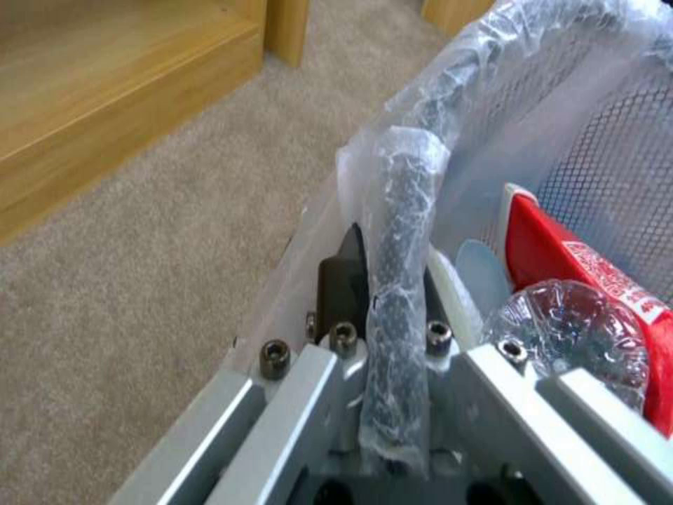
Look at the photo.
> Guess how far the surface at (479,442) is from the lens. Answer in a sentence.
I'd say 8 centimeters.
> How far off is the surface at (98,182) from whoever took this picture? Answer in a sentence.
The depth is 50 centimeters.
> How far away does the surface at (477,397) sit from the point where this was shot? Tell me briefly.
Approximately 8 centimeters.
> I need to know which is nearer the camera, the surface at (182,27) or the surface at (374,257). Tell me briefly.
The surface at (374,257), it seems.
> Which one is closer up, the surface at (546,351) or the surface at (474,398)? Answer in a sentence.
The closer one is the surface at (474,398).
> what's the real distance the surface at (479,442) to the surface at (546,351)
Tell me briefly.
6 centimeters
> How much distance lies between the surface at (474,398) and the surface at (374,257), point to point? Tell me briefly.
Looks like 4 centimeters.
